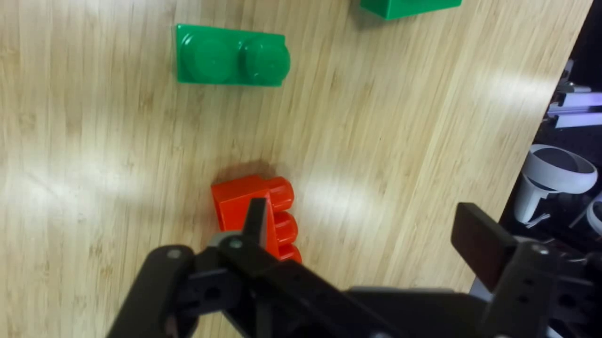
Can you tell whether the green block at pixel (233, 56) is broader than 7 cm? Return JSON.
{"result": false}
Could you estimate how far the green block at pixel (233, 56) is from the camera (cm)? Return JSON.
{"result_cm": 18.6}
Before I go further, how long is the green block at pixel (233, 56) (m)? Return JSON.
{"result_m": 0.061}
